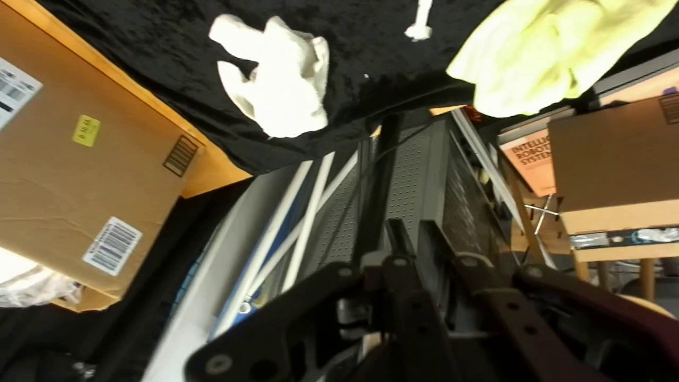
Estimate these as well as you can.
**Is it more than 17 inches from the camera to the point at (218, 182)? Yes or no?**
yes

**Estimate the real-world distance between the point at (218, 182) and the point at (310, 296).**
30.7 inches

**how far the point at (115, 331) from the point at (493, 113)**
39.2 inches

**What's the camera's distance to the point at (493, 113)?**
18.9 inches

